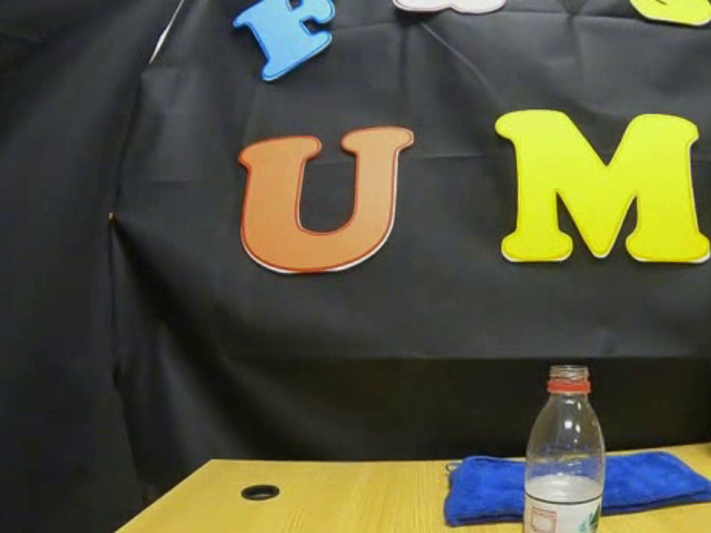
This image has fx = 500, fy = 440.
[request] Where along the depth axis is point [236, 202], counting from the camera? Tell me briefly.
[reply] Measured from the camera, point [236, 202] is 0.842 m away.
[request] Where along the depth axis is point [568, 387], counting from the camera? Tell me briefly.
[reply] Measured from the camera, point [568, 387] is 0.289 m away.
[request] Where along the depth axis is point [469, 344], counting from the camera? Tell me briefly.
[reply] Measured from the camera, point [469, 344] is 0.707 m away.
